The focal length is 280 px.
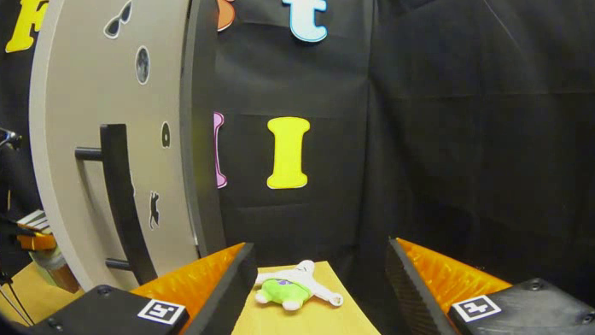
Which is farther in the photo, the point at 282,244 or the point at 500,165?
the point at 282,244

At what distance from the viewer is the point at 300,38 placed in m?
0.994

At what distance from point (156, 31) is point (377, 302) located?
1445 millimetres

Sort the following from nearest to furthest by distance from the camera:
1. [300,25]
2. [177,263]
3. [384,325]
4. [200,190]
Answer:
[177,263] → [200,190] → [300,25] → [384,325]

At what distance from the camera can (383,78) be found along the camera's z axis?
104.9cm

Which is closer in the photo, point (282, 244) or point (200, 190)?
point (200, 190)

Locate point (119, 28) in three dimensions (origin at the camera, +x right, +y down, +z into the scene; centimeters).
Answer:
(-16.7, -13.1, 17.9)

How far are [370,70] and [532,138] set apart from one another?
83.7cm

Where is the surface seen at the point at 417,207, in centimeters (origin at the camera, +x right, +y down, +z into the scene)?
(42.6, 17.7, 92.4)

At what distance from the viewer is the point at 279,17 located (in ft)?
3.145

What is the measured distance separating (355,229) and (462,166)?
2.403ft

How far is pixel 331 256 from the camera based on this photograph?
1313mm

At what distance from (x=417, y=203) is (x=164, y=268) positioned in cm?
86.4

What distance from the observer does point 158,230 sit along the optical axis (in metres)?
0.309

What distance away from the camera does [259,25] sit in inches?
37.14

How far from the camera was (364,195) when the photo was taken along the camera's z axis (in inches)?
49.37

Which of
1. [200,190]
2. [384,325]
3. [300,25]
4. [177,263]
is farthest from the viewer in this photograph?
[384,325]

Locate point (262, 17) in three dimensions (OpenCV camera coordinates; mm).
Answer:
(-153, -669, 939)

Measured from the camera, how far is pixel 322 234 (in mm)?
1260

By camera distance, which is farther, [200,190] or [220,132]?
[220,132]

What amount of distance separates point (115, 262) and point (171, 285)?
0.112 metres

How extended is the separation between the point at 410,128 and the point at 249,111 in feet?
1.997

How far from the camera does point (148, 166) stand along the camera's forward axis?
0.296 meters
